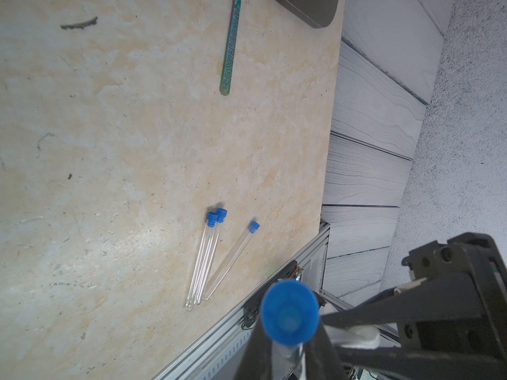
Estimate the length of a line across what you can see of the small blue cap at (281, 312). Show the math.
True span ≈ 1.8 cm
Edges: (260, 312), (318, 312)
Span in pixels = 318 − 260 = 58 px
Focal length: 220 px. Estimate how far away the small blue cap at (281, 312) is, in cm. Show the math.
Depth = focal length × true span ÷ span in pixels = 220 × 1.8 ÷ 58 = 6.8 cm
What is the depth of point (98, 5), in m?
0.19
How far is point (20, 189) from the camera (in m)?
0.18
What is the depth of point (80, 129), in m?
0.20
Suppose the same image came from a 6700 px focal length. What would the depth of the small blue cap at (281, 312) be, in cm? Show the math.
Depth = focal length × true span ÷ span in pixels = 6700 × 1.8 ÷ 58 = 207.9 cm
